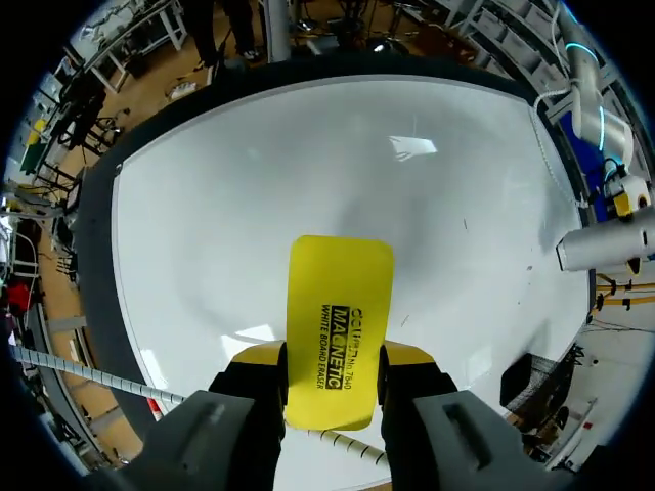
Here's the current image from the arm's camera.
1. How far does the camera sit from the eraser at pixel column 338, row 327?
roughly 97mm
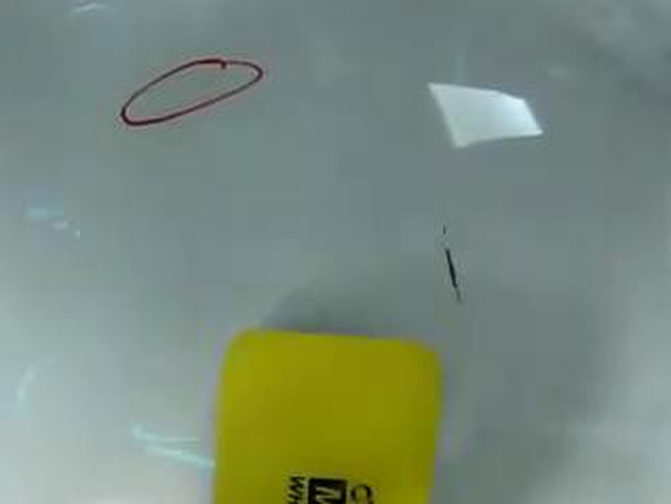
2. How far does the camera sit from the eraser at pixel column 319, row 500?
roughly 84mm
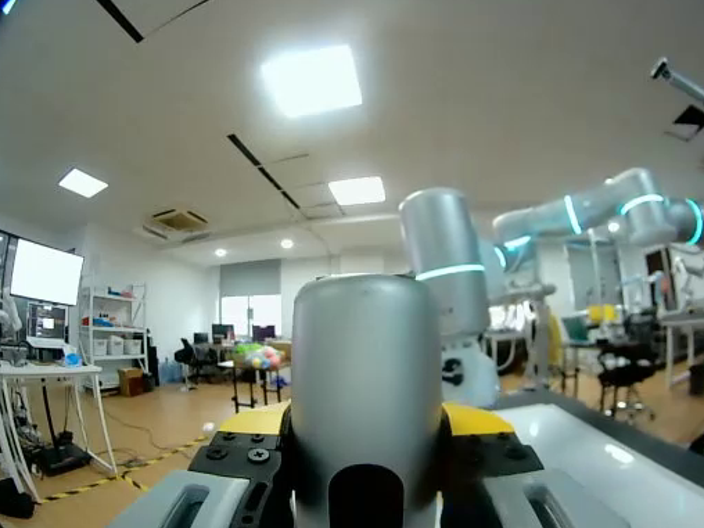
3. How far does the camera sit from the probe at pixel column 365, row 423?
roughly 77mm
